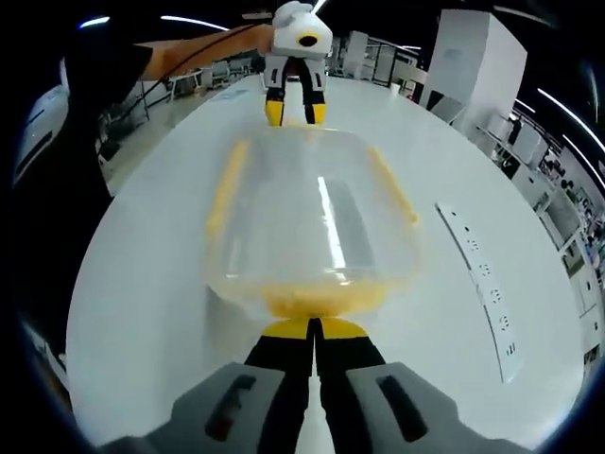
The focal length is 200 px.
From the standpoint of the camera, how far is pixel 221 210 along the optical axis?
0.127 m

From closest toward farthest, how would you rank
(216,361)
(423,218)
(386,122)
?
(216,361) < (423,218) < (386,122)

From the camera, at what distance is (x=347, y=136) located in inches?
8.90

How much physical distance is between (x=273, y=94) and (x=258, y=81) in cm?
106.4

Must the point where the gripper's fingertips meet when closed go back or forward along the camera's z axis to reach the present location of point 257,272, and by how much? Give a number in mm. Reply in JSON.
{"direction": "forward", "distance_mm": 55}

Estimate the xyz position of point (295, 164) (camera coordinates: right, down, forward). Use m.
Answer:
(-0.029, -0.107, 0.308)

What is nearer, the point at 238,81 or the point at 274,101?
the point at 274,101

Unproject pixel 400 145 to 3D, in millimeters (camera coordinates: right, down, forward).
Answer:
(210, -207, 421)

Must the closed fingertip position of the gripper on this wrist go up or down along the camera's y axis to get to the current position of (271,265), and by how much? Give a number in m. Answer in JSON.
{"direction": "up", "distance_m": 0.022}

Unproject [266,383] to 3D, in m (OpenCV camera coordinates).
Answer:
(-0.015, 0.050, 0.050)

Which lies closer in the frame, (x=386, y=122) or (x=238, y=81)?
(x=386, y=122)

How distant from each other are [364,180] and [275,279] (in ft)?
0.680

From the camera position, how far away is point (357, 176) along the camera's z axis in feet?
0.996

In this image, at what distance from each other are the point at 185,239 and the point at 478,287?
0.369 meters

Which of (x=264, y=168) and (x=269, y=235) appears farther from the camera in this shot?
(x=264, y=168)

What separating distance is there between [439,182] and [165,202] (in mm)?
480

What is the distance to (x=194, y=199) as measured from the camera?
0.240m

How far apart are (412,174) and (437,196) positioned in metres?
0.064

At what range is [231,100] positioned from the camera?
59.4 centimetres

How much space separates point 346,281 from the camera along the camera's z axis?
184 millimetres

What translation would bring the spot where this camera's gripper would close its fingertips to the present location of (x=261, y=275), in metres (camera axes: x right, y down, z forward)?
(-0.060, -0.013, 0.054)

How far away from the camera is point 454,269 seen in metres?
0.205

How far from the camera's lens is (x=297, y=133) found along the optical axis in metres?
0.226

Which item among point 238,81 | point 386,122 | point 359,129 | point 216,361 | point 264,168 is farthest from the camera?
point 238,81

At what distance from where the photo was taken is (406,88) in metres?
4.037

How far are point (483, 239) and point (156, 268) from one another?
46.4cm

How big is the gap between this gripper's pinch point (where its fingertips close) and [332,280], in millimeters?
58
